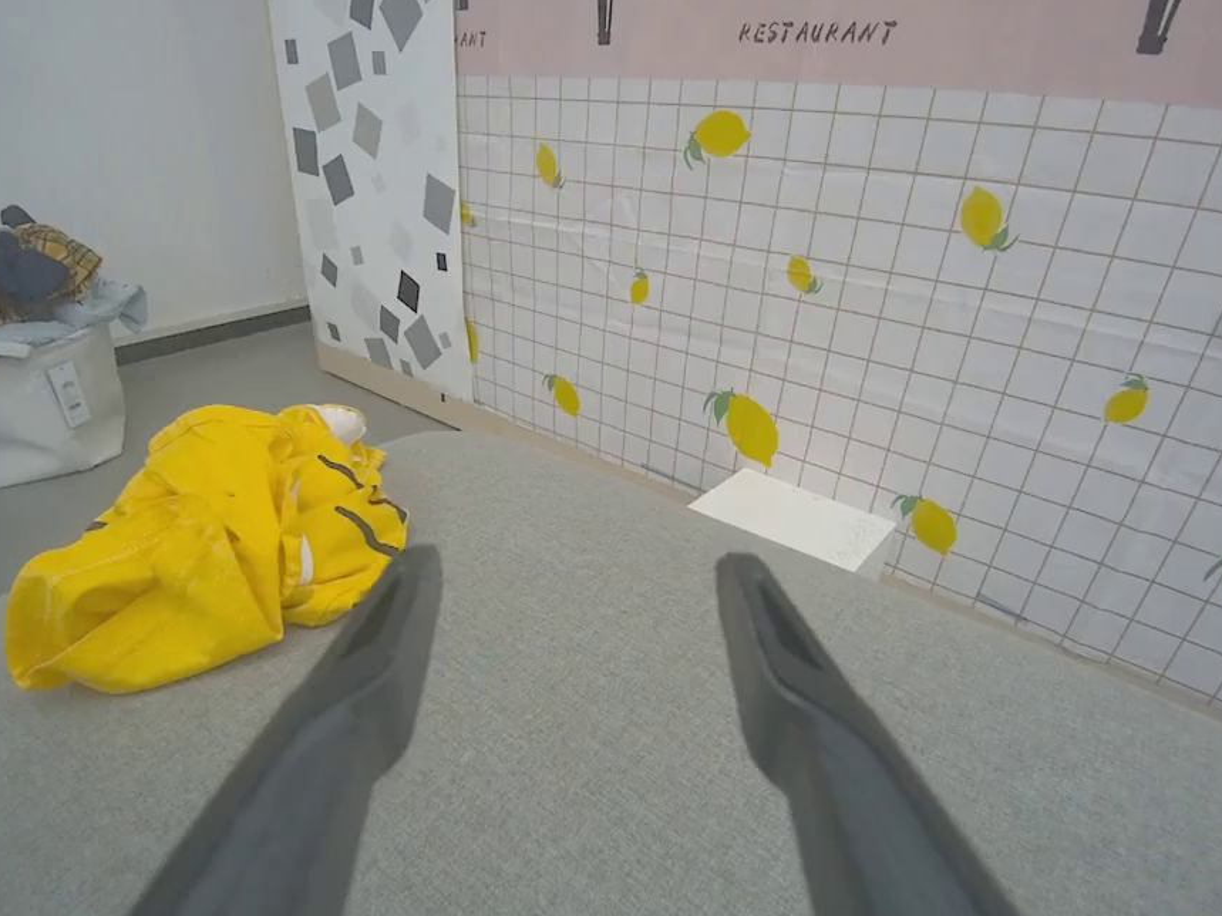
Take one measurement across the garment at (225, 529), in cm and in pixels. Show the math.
Real size ≈ 19.6 cm
Edge pixels: (6, 616), (379, 469)
Apparent size = √((379 - 6)² + (616 - 469)²) = 401 px
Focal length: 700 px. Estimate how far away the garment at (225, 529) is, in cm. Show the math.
Depth = focal length × real size / apparent size = 700 × 19.6 / 401 = 34.2 cm
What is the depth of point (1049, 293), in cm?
68.7
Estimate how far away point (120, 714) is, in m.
0.314
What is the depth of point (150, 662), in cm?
31.9
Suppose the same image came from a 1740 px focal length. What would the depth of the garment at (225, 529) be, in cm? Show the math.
Depth = focal length × real size / apparent size = 1740 × 19.6 / 401 = 85.0 cm
